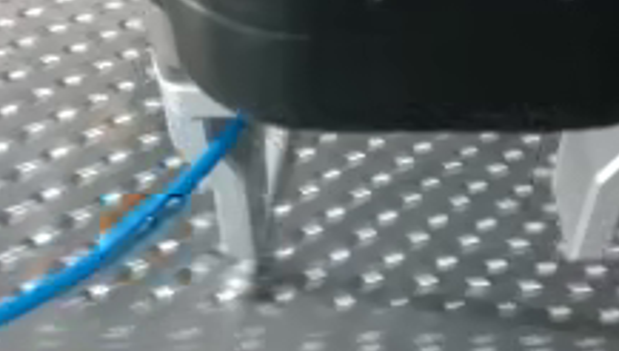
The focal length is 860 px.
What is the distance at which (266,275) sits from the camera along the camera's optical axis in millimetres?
294

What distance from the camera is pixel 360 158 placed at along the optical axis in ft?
1.12

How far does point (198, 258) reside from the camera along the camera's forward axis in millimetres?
294

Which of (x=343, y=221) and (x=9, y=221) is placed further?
(x=343, y=221)

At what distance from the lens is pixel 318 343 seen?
10.98 inches

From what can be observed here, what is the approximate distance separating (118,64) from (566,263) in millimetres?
193

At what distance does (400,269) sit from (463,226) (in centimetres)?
3.5

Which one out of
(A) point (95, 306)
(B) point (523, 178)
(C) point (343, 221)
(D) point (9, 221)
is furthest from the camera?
(B) point (523, 178)

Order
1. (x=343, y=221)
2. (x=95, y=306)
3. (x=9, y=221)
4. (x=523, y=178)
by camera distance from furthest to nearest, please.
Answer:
1. (x=523, y=178)
2. (x=343, y=221)
3. (x=9, y=221)
4. (x=95, y=306)

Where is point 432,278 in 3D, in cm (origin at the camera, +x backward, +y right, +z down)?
(-30.6, 4.4, 3.7)

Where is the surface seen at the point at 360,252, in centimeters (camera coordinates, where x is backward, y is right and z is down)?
(-30.9, 1.8, 2.8)

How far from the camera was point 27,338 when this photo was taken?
0.862 ft

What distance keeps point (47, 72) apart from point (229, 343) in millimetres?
140

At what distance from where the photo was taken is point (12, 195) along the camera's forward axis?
0.980 feet

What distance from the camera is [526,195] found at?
345 millimetres

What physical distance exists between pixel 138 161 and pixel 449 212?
0.387 ft

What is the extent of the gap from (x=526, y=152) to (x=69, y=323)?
0.646 feet

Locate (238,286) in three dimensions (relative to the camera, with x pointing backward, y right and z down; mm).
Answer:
(-288, -24, 37)

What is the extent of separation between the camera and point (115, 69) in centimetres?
35.2

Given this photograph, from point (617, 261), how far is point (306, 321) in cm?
12.8

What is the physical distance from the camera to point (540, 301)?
12.10 inches

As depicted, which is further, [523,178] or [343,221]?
[523,178]

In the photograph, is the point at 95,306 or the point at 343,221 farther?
the point at 343,221
